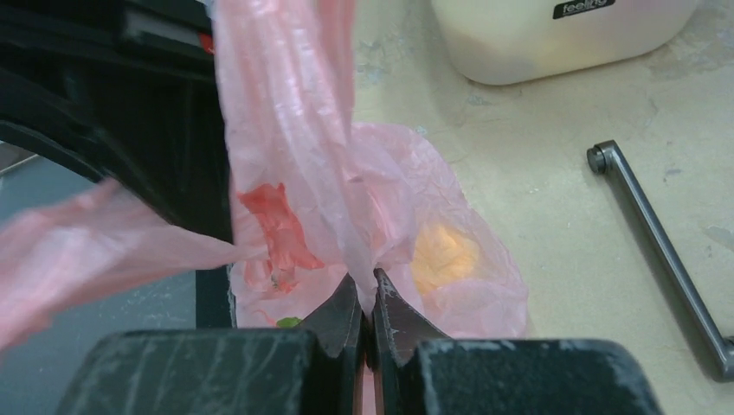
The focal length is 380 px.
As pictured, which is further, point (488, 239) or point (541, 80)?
point (541, 80)

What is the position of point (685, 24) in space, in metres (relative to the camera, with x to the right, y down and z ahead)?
(0.285, -0.173, 0.340)

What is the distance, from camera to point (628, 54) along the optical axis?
0.351 m

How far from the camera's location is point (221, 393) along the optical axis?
0.099ft

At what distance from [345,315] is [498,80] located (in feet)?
1.177

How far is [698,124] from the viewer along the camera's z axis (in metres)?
0.323

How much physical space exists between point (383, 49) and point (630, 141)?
0.298 meters

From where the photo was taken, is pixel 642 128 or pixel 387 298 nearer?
pixel 387 298

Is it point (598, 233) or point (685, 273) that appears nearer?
point (685, 273)

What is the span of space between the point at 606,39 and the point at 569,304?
0.235 m

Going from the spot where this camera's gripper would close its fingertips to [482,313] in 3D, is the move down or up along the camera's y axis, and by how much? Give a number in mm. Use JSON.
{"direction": "down", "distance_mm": 47}

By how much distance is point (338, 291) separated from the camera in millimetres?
112

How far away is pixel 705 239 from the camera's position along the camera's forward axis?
0.950 feet

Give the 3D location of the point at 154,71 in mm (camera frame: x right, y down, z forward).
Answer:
(-79, -51, 135)

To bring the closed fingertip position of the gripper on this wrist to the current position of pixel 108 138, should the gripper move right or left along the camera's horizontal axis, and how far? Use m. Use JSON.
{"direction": "left", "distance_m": 0.089}

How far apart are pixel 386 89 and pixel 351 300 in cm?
38.8

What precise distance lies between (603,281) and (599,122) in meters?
0.152

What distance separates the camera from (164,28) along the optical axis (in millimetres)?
133

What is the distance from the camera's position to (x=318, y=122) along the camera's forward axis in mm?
111

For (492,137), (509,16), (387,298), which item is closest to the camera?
(387,298)

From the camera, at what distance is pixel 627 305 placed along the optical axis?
11.42 inches

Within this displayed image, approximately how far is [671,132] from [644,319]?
16.9cm

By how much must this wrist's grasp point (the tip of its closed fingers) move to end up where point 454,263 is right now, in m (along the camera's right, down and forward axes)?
(0.065, 0.013, 0.144)

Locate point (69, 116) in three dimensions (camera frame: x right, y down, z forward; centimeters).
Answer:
(-9.4, -3.0, 11.5)

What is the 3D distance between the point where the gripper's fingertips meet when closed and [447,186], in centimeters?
17.6

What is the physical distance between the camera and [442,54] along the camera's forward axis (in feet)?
1.458

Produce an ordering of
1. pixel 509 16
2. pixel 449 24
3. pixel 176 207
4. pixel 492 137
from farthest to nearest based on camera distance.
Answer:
pixel 492 137 → pixel 449 24 → pixel 509 16 → pixel 176 207
